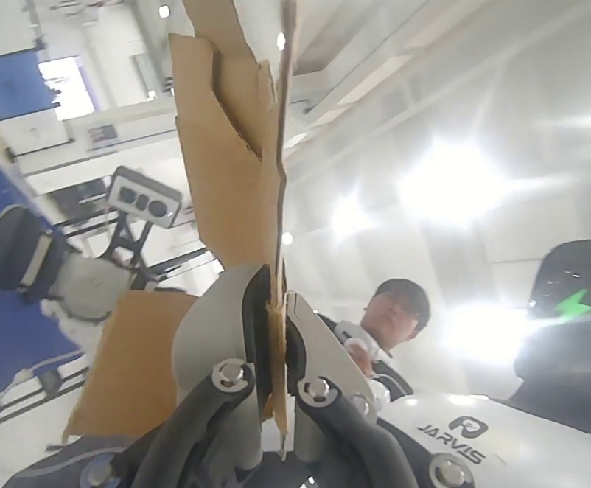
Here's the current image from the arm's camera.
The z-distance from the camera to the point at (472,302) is 5109 millimeters.
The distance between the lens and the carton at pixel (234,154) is 135 millimeters.
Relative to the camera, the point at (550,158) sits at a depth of 4090 millimeters.
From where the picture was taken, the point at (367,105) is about 6050 millimeters away.
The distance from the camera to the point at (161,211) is 349 millimeters.
